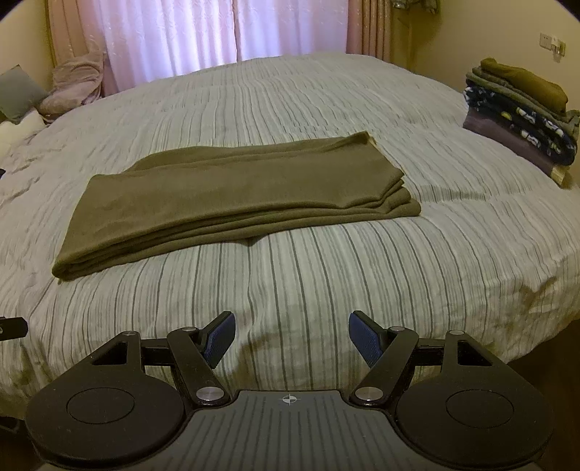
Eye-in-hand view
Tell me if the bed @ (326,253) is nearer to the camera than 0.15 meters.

no

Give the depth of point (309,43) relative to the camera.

I'd say 1.541 meters.

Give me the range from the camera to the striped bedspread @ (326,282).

It's roughly 0.205 meters from the lens.

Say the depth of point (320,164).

Approximately 0.314 meters.

